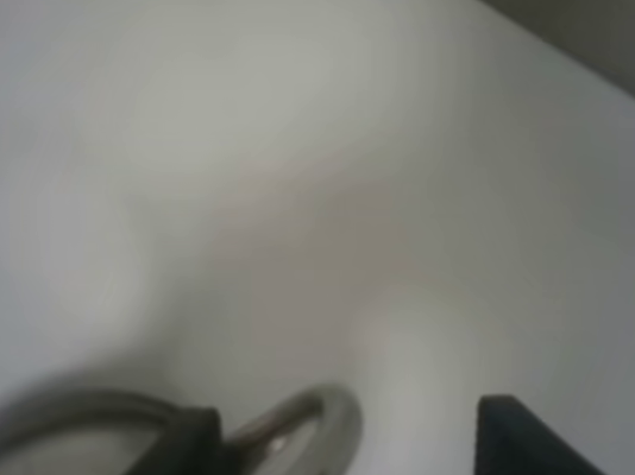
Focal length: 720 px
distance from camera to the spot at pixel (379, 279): 24.3 cm
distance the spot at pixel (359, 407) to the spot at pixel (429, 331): 3.5 cm
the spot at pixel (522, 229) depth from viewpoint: 25.8 cm
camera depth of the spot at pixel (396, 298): 24.5 cm
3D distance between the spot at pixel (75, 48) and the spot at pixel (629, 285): 20.8 cm
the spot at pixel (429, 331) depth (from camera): 24.8 cm
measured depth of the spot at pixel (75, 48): 22.2 cm
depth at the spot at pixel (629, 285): 27.0 cm
